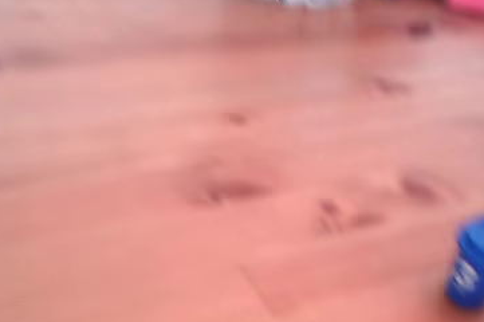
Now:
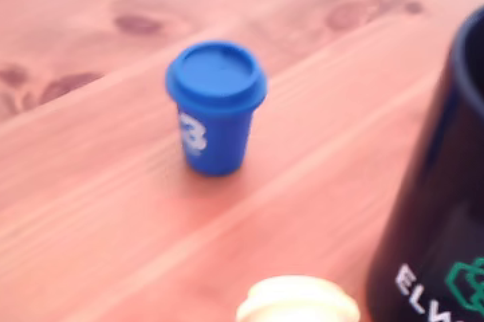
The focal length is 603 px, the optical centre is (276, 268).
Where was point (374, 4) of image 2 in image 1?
out of view
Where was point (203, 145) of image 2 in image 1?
[472, 287]
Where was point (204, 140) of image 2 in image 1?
[475, 284]
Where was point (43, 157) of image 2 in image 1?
[346, 267]
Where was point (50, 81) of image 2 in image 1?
[353, 216]
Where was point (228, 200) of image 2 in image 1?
out of view
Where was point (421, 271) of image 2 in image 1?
out of view
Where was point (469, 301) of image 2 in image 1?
out of view
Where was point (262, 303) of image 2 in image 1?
out of view
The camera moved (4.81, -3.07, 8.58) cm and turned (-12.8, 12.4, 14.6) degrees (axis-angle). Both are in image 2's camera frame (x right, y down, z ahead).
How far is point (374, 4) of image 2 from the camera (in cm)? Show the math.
Same point in image 1: out of view, so can't triangulate
Depth by eye ≈ 33.2 cm
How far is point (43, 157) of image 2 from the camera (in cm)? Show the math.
Same point in image 1: (346, 267)
Lens distortion: small
Corrected for the turn = (346, 267) rotated by (12.8, -12.4, -14.6) degrees = (196, 130)
Shift in x = 196 − 43 = 153 px
Pixels from centre = 196 − 276 = -80 px
Depth = (focal length × move right − pixels from centre × move ahead) / shift = (603 × 4.81 − (-80) × 8.58) / 153 = (2900.43 − (-686.4)) / 153 = 3586.83 / 153 = 23.4 cm
